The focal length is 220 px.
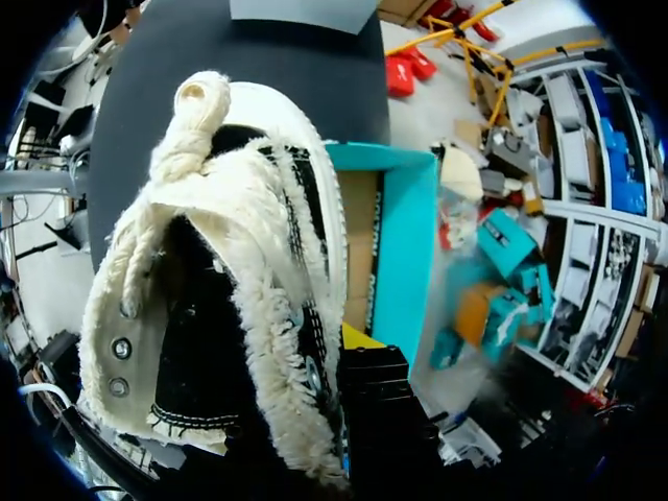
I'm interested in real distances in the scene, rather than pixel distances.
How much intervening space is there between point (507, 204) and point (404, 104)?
103.4cm

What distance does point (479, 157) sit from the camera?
1084 millimetres

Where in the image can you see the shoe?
(240, 261)

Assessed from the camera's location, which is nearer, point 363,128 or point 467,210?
point 363,128

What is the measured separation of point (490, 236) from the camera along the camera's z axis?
112.5 cm

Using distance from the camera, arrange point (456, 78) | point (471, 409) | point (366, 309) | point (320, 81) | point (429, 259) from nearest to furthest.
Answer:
1. point (429, 259)
2. point (320, 81)
3. point (366, 309)
4. point (456, 78)
5. point (471, 409)

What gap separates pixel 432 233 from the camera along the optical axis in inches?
10.51

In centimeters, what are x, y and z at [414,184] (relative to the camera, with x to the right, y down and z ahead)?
(11.5, -9.1, 29.1)

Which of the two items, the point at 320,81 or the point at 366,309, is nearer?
the point at 320,81

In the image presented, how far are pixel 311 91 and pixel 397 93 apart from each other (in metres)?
1.050

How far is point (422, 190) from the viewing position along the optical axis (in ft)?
0.912

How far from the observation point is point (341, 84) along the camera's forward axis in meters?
0.342

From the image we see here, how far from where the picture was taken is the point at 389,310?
0.363 m

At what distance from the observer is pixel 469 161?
3.584ft

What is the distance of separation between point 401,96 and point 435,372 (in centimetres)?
213.8

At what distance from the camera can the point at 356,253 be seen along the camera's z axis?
41.2 cm

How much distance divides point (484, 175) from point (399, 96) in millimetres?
766

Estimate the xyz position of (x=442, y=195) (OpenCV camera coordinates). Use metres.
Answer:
(0.666, -0.323, 1.225)
